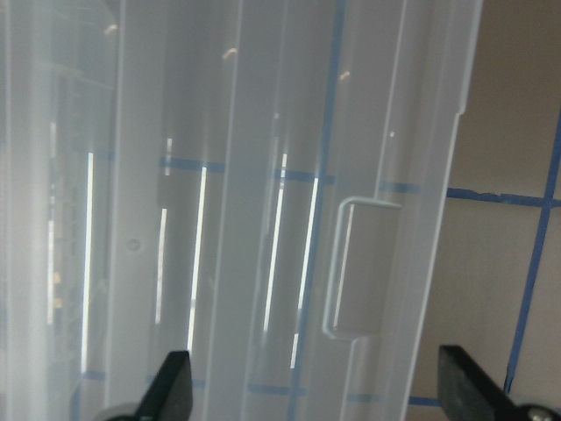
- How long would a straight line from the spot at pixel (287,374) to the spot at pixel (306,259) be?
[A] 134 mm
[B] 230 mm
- A
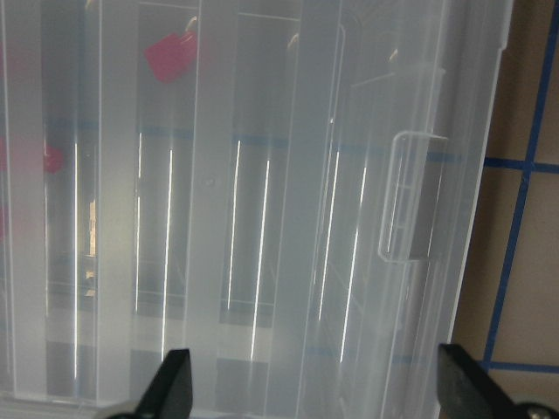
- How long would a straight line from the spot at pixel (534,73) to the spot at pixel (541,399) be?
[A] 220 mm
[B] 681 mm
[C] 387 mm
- C
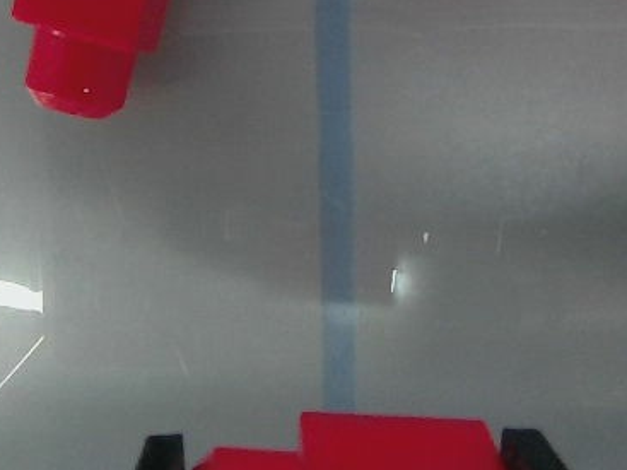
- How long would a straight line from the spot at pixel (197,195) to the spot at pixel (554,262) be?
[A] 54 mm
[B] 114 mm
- B
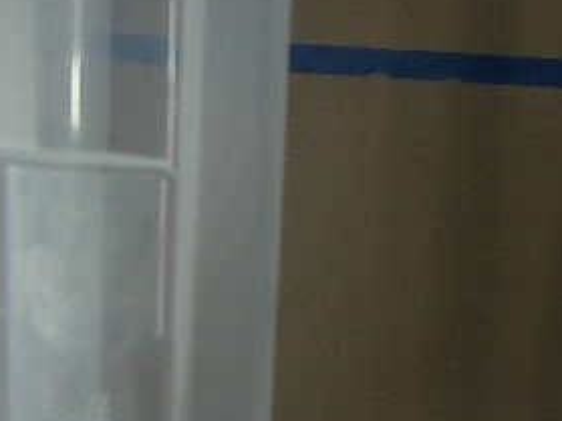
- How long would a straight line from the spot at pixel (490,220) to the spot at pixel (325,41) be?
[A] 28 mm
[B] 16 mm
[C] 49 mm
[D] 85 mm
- D
